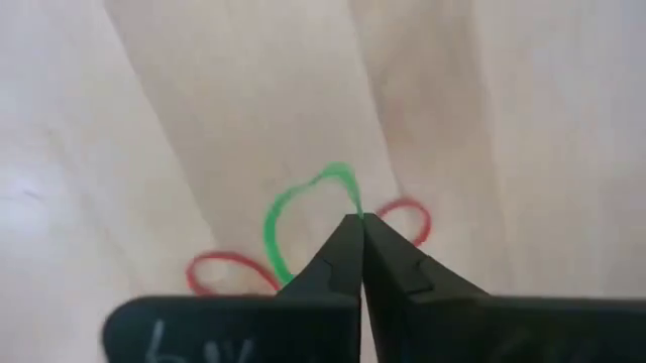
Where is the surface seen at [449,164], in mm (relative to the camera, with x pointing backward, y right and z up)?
(-150, 59, 7)

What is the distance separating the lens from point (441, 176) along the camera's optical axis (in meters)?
0.152

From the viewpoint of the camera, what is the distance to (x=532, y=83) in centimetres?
14.0

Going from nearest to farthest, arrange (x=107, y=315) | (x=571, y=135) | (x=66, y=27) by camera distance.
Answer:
1. (x=66, y=27)
2. (x=571, y=135)
3. (x=107, y=315)

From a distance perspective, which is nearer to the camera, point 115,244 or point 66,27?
point 66,27

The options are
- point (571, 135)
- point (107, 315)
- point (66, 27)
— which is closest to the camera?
point (66, 27)

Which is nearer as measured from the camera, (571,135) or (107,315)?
(571,135)

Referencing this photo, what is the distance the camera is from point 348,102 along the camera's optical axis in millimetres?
140

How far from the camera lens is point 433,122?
0.473ft

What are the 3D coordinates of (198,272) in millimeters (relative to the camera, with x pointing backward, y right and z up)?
(-163, -61, -46)

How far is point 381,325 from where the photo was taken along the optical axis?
7.7 centimetres

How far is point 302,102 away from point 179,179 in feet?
0.216

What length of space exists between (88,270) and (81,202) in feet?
0.121

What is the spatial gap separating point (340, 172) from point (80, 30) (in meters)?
0.120

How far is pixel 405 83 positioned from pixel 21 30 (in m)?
0.154

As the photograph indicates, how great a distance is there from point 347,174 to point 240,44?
0.071 metres

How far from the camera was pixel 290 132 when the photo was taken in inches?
5.64

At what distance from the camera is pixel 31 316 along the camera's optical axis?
16.8 centimetres

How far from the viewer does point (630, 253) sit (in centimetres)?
16.9

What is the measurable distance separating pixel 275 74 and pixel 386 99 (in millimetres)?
48

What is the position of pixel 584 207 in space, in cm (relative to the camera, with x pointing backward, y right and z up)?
(-15.9, 13.0, -1.3)

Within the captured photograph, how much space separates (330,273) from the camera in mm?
66

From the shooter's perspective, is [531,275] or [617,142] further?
[531,275]
